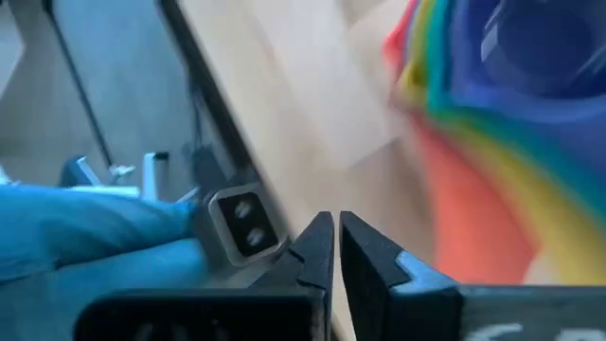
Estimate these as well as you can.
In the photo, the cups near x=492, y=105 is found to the right of the gripper.
